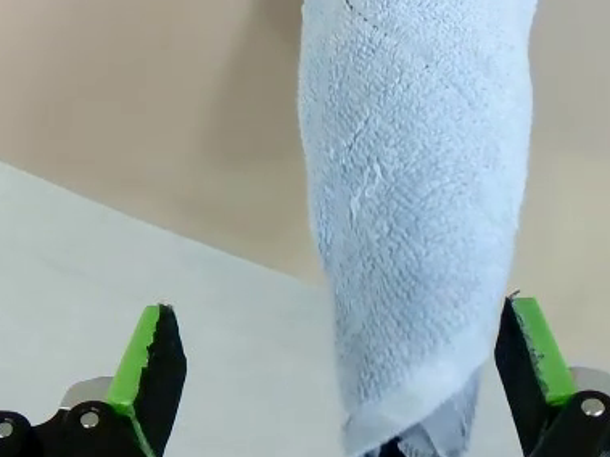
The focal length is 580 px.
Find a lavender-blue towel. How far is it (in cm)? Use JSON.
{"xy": [433, 87], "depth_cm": 14.0}
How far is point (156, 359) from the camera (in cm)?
12.7
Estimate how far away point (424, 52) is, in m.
0.14
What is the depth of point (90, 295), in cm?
138.4
